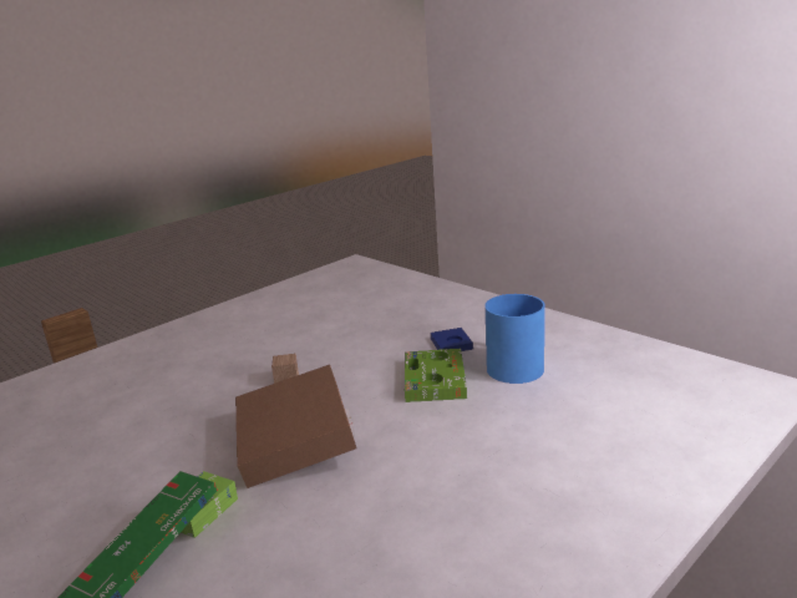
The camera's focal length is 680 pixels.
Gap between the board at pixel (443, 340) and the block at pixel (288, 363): 230 millimeters
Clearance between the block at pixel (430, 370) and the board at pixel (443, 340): 19 millimeters
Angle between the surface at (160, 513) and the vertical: 80°
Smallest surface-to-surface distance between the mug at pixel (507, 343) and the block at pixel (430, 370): 36 millimeters
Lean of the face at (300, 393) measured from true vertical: 80°
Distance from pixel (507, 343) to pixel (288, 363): 335 millimeters
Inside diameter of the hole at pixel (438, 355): 33 millimeters
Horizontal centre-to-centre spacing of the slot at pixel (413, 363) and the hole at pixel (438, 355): 44 millimeters
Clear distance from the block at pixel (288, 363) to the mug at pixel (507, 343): 293 millimeters
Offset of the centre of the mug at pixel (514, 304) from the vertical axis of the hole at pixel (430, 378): 139 millimeters
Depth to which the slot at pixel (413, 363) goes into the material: 14 millimeters
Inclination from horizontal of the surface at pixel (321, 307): 0°
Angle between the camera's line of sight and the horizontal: 22°
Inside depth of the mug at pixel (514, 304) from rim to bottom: 106 millimeters
